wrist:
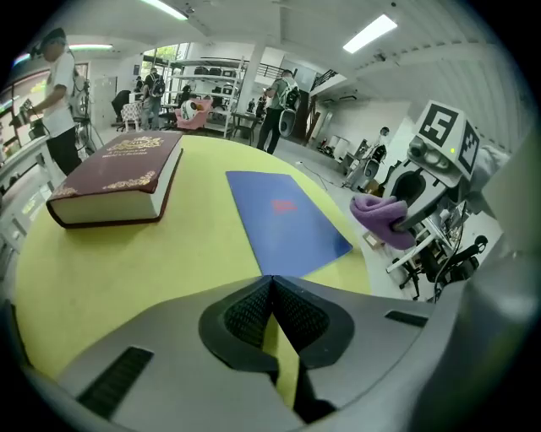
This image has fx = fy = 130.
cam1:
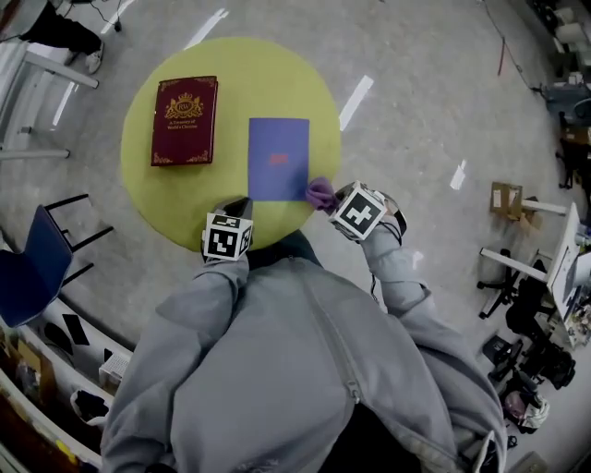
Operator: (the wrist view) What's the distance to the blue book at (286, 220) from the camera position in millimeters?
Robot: 222mm
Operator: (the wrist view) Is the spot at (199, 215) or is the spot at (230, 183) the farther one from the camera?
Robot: the spot at (230, 183)
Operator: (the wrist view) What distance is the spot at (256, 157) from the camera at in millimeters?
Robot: 394mm
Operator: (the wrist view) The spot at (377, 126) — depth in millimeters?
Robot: 2738mm
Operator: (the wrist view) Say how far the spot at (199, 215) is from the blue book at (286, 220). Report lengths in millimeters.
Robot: 142mm
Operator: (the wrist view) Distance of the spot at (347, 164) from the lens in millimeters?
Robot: 3650mm
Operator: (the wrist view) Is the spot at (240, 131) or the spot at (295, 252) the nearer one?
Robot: the spot at (295, 252)
